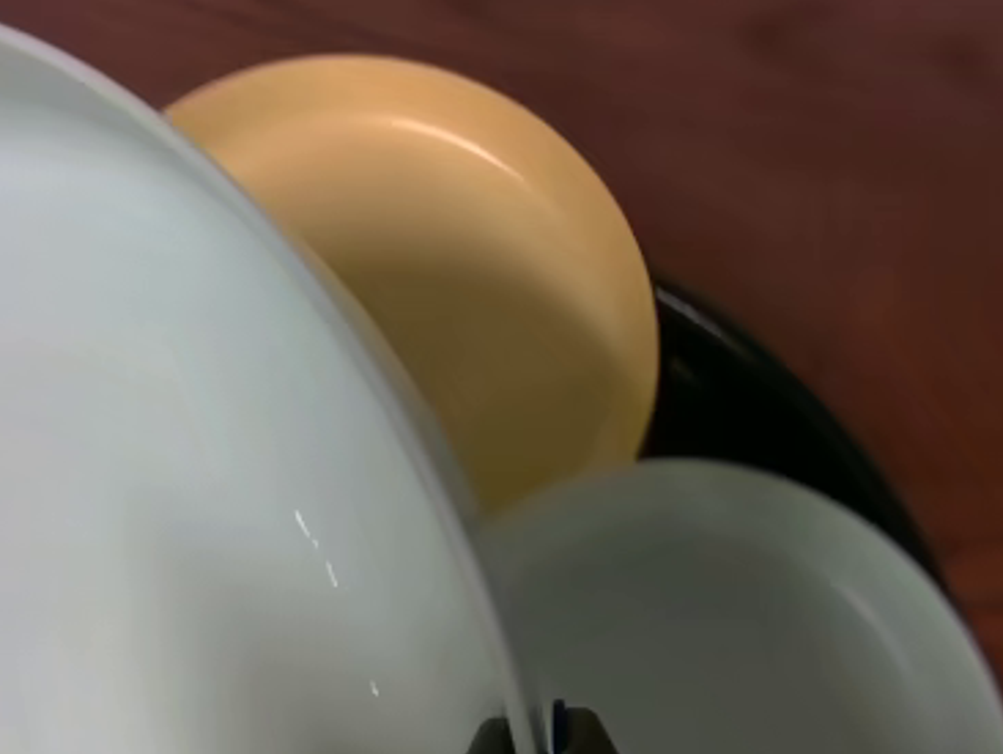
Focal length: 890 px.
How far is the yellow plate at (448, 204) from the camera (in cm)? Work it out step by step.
Actual span ≈ 16.6 cm
Edge pixels: (311, 57), (633, 456)
Span in the image = √((633 − 311)² + (456 − 57)²) = 513 px
Depth = focal length × actual span / span in the image = 890 × 16.6 / 513 = 28.8 cm
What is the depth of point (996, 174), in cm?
37.9
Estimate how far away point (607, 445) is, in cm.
28.0
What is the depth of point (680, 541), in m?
0.269
